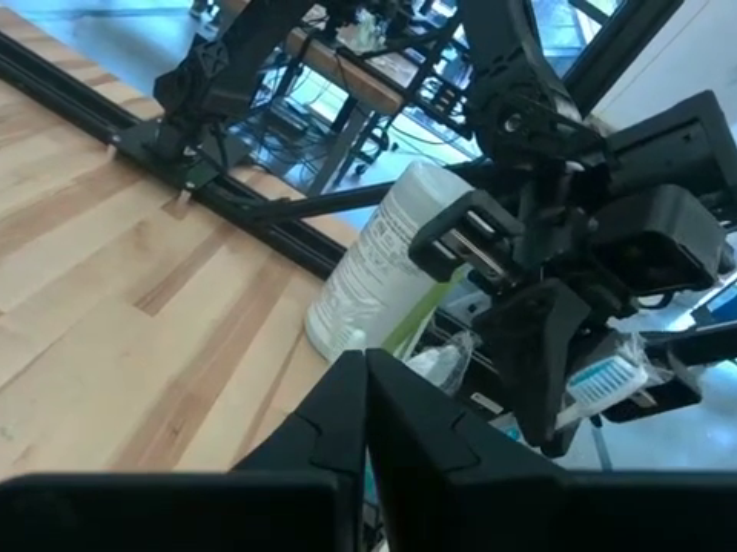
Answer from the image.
Q: Could you estimate how far the white round container near (389, 269) is from the camera?
A: about 47.2 cm
Q: Range to the spot at pixel (140, 482)?
A: about 3.4 cm
Q: Give me the depth of the spot at pixel (146, 250).
A: about 50.5 cm
Q: Compare the spot at pixel (148, 108) with the spot at pixel (680, 95): which one is closer to the camera?
A: the spot at pixel (148, 108)
Q: Please compare the spot at pixel (426, 105) and the spot at pixel (699, 66) and say which is nearer to the camera.
A: the spot at pixel (426, 105)
Q: Give the depth of the spot at pixel (25, 132) relative to the camera.
A: about 53.8 cm
Q: How far apart are the spot at pixel (680, 95) and the white round container near (389, 269) in real space, point to point?
A: about 457.3 cm
